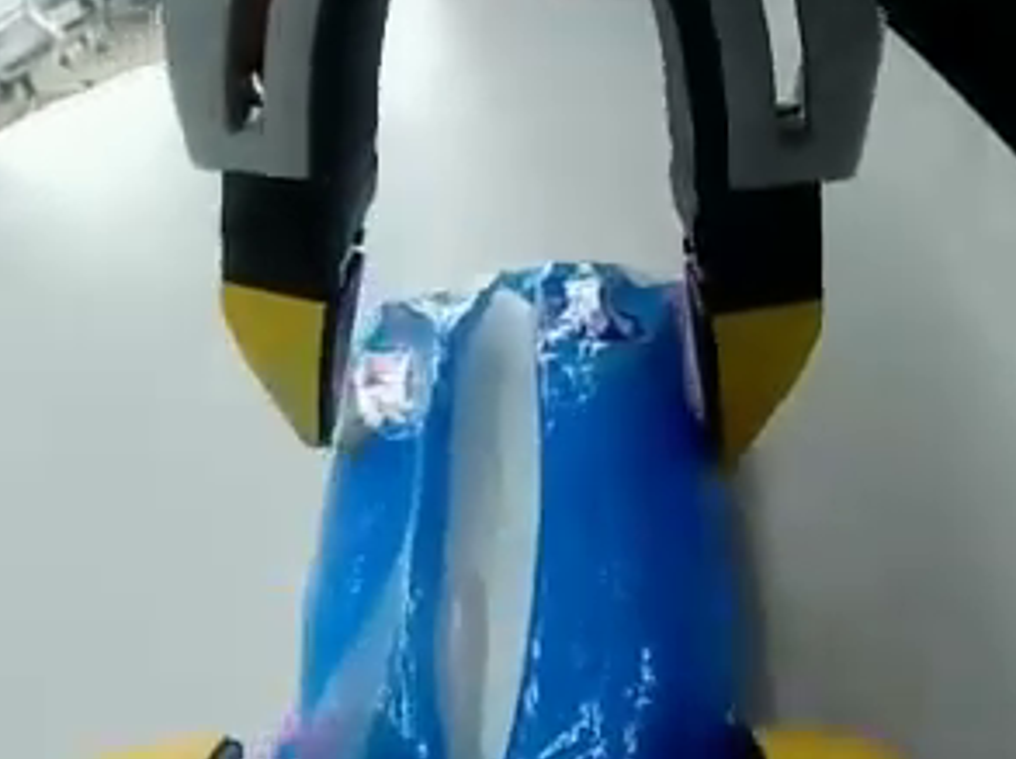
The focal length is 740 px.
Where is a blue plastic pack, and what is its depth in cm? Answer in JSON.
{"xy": [521, 583], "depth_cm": 12.3}
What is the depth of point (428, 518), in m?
0.14
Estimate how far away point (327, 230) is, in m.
0.12
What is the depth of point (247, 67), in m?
0.10
